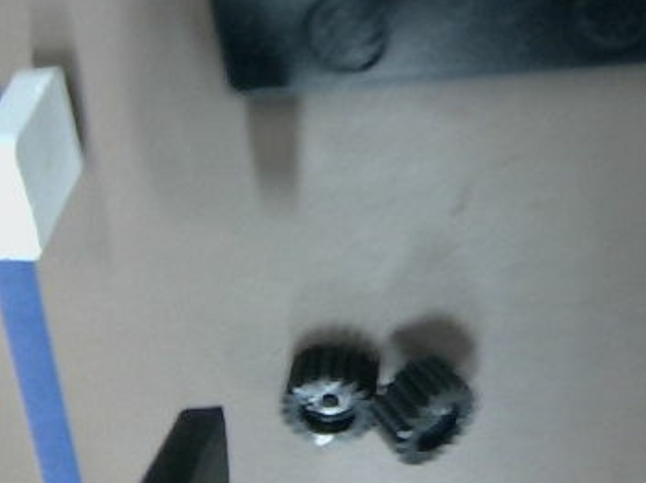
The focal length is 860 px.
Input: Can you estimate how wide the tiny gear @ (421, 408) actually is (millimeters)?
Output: Approximately 20 millimeters.
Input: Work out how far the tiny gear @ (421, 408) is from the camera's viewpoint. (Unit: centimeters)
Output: Approximately 18.4 centimeters.
